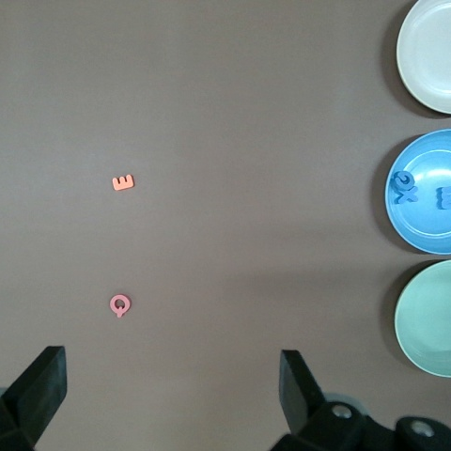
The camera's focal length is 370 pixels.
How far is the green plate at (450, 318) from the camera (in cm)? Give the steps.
Real size ≈ 19.8 cm
Edge pixels: (443, 260), (443, 377)
Size in pixels = 377 - 260 = 117 px
Distance = focal length × real size / size in pixels = 370 × 19.8 / 117 = 62.6 cm
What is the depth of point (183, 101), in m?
0.588
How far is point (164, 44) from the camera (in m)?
0.581
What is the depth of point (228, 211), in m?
0.603
